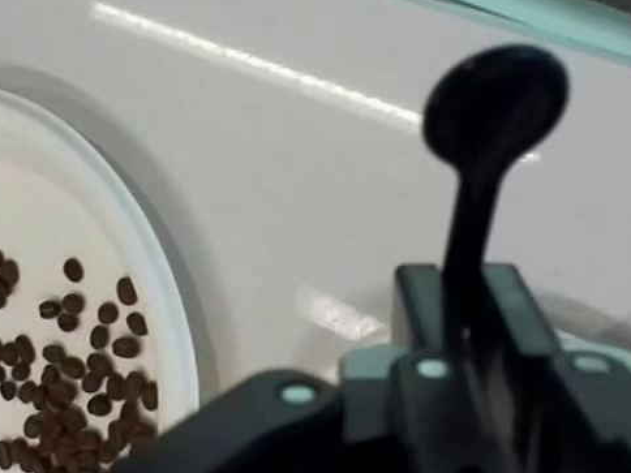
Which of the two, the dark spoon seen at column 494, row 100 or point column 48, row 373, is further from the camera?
Point column 48, row 373, by depth.
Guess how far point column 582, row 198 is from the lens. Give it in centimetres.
I'd say 26.5 cm.
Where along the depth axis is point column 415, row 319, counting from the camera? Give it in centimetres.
It's 14.8 cm away.
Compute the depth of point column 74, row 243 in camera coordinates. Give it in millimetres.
359 mm or so.
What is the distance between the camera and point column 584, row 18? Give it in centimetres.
34.1 cm.
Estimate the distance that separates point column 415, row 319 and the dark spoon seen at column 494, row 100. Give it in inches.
Best guess: 1.4 in.
